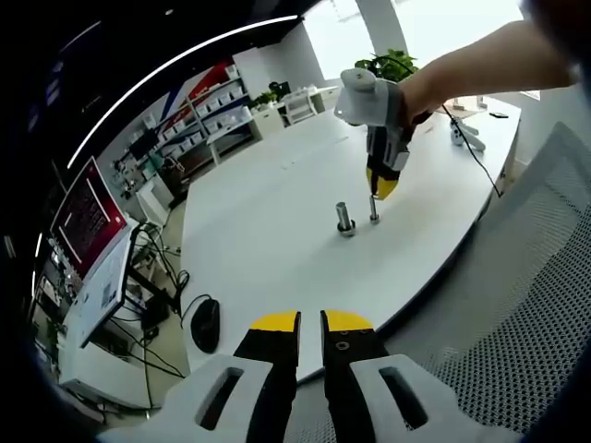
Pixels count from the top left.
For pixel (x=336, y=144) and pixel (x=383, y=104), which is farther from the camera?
pixel (x=336, y=144)
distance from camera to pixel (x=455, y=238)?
0.27m
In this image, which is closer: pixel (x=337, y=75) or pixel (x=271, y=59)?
pixel (x=337, y=75)
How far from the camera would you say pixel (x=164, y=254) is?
2.19m
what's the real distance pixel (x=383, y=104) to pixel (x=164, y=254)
2.94m
